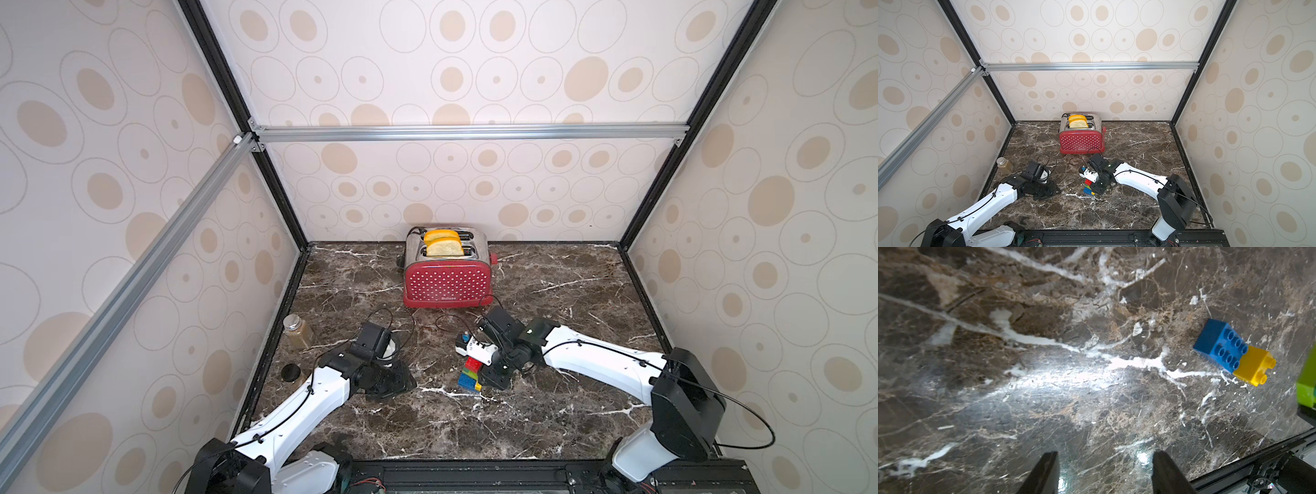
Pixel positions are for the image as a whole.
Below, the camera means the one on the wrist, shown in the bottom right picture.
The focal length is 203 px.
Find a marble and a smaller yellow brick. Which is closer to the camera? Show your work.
Marble: at (1037, 291), depth ≈ 12.1 cm
Smaller yellow brick: at (1254, 366), depth ≈ 19.8 cm
Comparison: 12.1 < 19.8
Closer to the camera: marble
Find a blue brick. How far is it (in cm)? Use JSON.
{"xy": [1218, 342], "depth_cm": 18.8}
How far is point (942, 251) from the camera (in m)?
0.10
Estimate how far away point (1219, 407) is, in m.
0.26
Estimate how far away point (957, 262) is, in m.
0.10
